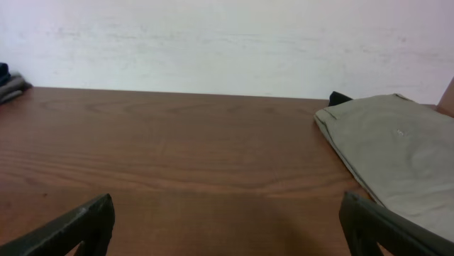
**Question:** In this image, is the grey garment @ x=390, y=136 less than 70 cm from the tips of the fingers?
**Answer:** yes

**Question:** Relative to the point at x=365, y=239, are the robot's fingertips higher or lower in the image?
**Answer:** higher

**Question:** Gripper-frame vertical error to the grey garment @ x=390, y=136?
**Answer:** 10.6 cm down

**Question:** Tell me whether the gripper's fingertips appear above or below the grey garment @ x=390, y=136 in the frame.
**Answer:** below

